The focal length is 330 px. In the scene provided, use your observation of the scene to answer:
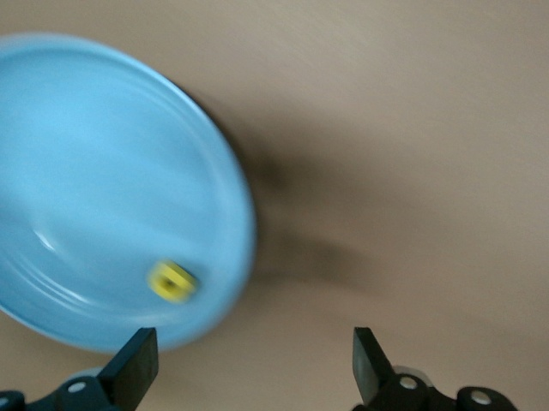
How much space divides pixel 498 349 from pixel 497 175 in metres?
0.135

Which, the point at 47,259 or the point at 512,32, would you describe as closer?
the point at 512,32

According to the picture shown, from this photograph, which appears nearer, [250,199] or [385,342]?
[250,199]

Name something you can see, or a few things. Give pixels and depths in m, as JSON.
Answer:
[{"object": "blue plate", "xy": [93, 170], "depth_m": 0.205}]

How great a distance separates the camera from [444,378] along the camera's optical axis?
0.837 ft

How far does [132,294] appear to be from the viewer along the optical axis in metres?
0.234

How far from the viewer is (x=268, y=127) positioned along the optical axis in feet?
0.641

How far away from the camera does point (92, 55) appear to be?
6.59 inches

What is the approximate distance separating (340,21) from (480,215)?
0.144m

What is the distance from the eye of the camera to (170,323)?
0.230 m

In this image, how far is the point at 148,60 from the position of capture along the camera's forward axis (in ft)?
0.611

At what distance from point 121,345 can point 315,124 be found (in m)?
0.198

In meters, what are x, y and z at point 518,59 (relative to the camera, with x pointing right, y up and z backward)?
(0.128, 0.080, -0.175)

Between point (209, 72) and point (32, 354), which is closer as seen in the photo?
point (209, 72)

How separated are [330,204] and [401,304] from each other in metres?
0.092

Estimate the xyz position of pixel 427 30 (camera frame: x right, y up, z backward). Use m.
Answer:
(0.079, 0.094, -0.173)

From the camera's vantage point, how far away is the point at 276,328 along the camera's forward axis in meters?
0.247

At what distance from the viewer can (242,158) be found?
0.203 metres
